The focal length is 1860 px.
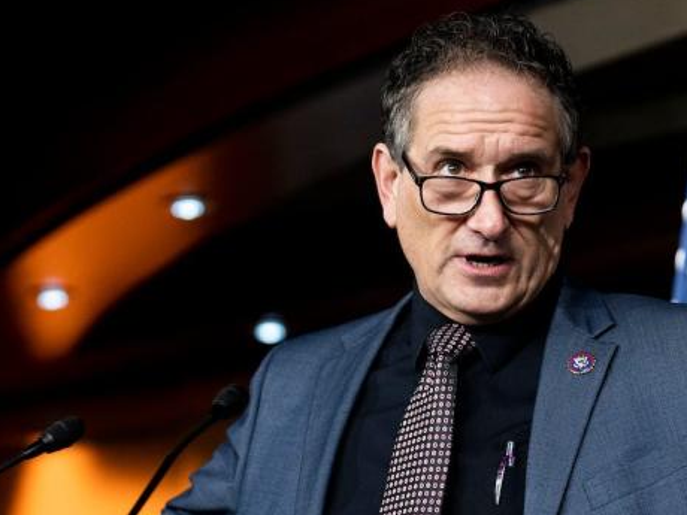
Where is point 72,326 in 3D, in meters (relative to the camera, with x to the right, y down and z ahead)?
(-1.05, 0.27, 7.36)

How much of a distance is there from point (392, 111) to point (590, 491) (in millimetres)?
603

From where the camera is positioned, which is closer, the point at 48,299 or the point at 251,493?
the point at 251,493

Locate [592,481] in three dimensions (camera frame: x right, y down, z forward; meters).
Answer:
(0.27, 0.24, 1.99)

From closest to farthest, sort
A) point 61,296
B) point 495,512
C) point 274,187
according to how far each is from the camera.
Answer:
1. point 495,512
2. point 274,187
3. point 61,296

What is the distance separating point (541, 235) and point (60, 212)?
12.9 feet

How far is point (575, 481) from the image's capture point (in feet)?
6.54

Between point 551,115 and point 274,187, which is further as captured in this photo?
point 274,187

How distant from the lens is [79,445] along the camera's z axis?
7.91 meters

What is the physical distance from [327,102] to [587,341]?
293 cm

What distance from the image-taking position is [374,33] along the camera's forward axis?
15.5 ft

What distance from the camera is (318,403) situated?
227 centimetres

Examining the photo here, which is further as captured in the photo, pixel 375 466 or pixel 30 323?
pixel 30 323

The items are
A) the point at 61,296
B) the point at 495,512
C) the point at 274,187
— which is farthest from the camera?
the point at 61,296

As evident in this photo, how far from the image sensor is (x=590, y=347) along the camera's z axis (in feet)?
6.97

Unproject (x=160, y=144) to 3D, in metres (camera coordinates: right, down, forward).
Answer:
(-0.52, -0.33, 5.42)

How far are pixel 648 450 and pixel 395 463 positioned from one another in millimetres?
307

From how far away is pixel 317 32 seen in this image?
4.89 m

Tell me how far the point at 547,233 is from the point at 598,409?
0.88 feet

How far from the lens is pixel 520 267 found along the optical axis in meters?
2.22

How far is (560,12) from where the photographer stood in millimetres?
4473

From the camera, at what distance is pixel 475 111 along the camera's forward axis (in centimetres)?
222

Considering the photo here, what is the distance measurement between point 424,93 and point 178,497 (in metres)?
0.60
